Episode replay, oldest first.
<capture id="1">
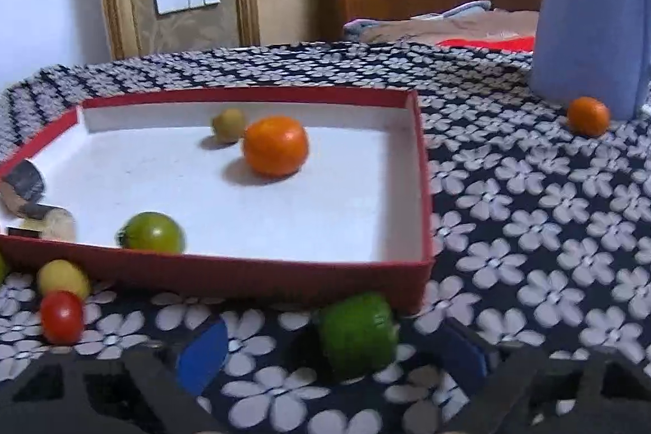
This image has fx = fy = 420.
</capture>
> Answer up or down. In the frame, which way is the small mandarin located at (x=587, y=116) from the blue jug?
down
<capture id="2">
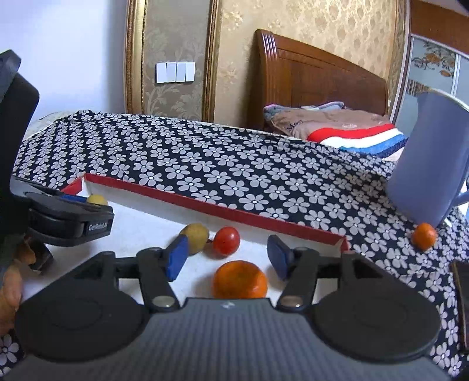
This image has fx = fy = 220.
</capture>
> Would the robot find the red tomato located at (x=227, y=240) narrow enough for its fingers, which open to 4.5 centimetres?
Yes
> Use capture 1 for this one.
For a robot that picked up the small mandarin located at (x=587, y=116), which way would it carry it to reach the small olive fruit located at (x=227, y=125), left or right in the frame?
left
